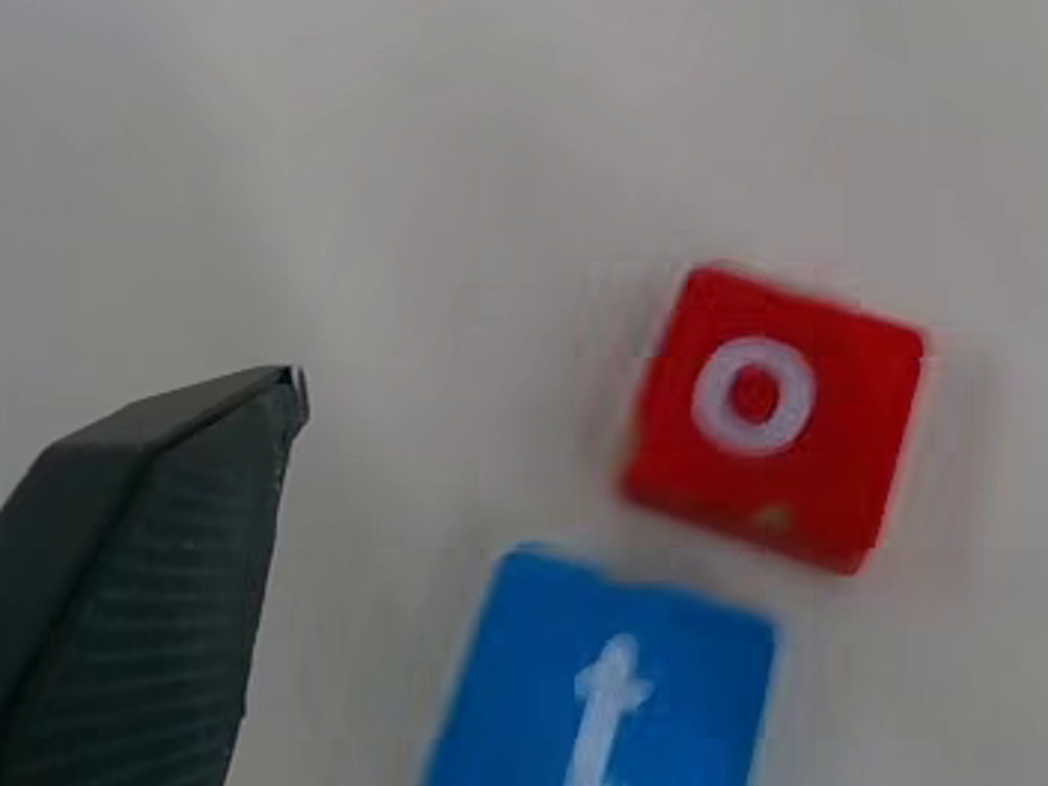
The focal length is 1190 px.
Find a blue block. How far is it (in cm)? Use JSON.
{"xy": [593, 754], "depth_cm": 12.5}
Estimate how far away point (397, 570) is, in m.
0.14
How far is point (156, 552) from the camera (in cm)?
7.3
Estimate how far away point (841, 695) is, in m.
0.13
